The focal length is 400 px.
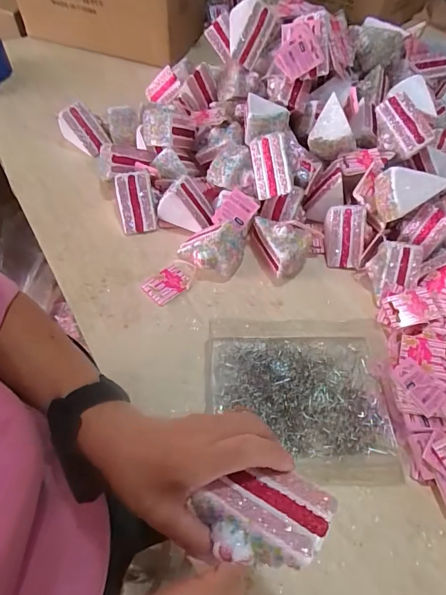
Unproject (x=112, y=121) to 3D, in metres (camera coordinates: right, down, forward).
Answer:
(-0.208, -0.332, 0.745)

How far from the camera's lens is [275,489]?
0.872 feet

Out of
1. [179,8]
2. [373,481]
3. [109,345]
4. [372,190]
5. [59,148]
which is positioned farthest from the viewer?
[179,8]

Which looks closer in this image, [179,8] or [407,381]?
[407,381]

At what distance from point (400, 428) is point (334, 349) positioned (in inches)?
4.66

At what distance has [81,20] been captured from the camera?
0.969 m

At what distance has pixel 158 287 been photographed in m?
0.563

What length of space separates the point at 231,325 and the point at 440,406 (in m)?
0.261

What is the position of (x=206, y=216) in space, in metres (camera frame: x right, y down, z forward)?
(-0.025, -0.126, 0.615)

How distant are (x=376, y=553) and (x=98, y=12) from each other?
1154 mm

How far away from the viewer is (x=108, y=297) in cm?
55.2

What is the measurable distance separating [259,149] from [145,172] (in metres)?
0.182

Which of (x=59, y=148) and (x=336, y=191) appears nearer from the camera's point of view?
(x=336, y=191)

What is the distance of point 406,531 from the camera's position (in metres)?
0.400

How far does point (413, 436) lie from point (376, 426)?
4.0 centimetres

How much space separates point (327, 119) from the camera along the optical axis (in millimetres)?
621

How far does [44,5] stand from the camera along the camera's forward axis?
0.984 m

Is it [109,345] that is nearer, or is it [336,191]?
[109,345]

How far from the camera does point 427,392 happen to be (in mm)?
456

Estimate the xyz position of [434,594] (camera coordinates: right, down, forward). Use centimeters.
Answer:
(19.9, 27.8, 37.1)

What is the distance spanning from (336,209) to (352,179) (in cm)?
6.4

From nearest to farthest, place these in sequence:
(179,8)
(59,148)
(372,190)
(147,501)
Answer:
1. (147,501)
2. (372,190)
3. (59,148)
4. (179,8)

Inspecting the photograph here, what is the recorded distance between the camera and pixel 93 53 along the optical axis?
102.4 centimetres
